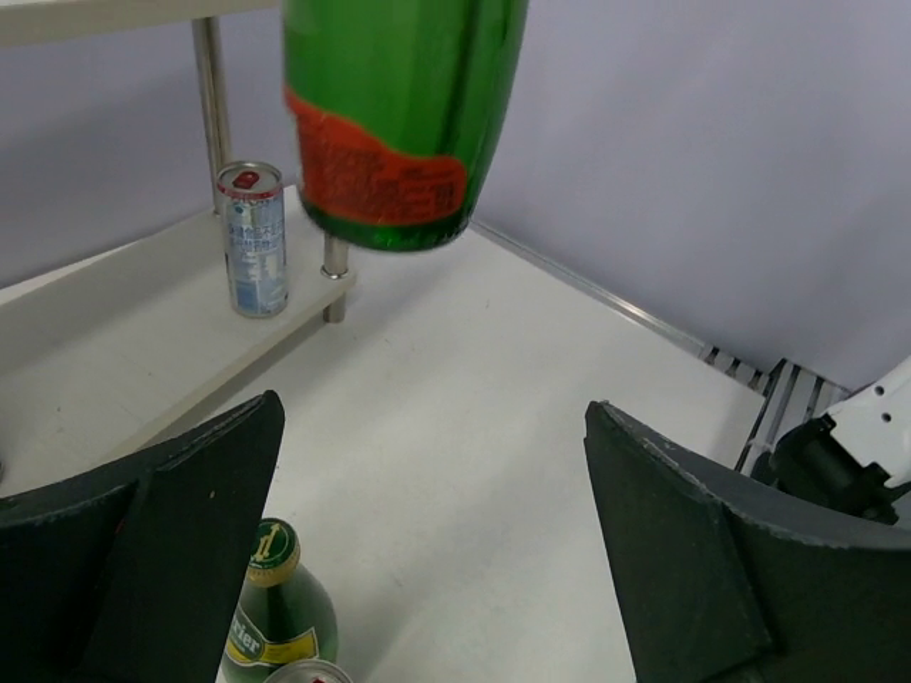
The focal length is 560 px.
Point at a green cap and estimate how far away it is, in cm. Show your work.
Pixel: (276, 548)
Opposite edges: (267, 587), (284, 521)
Size in the image = √((284 − 267)² + (587 − 521)²) = 68 px
True size ≈ 2.9 cm
Depth = focal length × true size / size in the image = 560 × 2.9 / 68 = 23.9 cm
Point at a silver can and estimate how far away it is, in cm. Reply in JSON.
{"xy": [251, 188], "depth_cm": 43.8}
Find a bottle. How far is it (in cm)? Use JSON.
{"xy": [396, 86], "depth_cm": 14.1}
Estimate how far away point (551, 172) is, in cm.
78.7
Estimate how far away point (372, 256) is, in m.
0.730
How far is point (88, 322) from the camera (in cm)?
48.1
